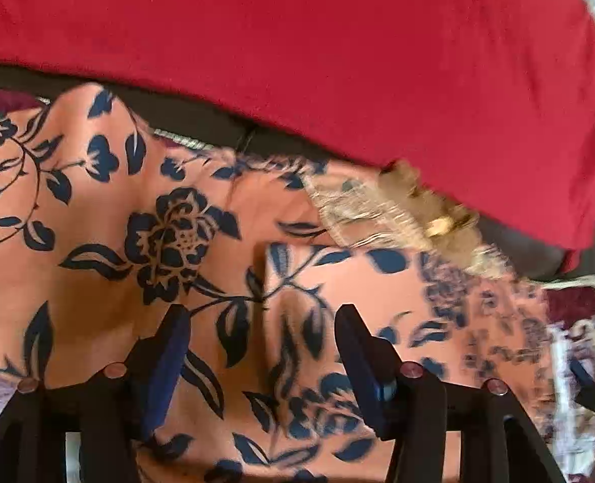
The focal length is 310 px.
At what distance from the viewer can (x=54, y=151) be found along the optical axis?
116 millimetres

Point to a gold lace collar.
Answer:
(423,207)

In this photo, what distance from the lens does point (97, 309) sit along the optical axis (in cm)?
10.6

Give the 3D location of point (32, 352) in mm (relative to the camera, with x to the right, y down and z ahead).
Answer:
(-98, 44, 79)

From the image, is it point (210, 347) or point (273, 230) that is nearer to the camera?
point (210, 347)

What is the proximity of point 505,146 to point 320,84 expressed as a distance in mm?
251

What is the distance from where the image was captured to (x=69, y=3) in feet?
0.486

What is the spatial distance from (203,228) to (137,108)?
0.417 feet

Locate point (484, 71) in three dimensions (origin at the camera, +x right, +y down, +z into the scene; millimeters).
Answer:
(219, -186, 266)

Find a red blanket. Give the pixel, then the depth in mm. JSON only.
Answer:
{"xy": [262, 11], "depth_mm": 202}

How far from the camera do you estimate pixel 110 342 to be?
10.4cm

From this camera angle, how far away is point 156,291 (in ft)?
0.429

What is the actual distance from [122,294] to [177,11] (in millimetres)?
219

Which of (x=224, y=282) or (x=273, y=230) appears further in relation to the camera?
(x=273, y=230)

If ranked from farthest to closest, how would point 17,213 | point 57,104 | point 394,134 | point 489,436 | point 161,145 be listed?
point 394,134
point 161,145
point 57,104
point 17,213
point 489,436

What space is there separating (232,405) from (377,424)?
0.243ft

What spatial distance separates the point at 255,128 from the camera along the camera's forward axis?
0.242 metres

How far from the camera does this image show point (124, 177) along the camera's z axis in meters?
0.140

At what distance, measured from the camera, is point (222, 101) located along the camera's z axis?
0.737ft
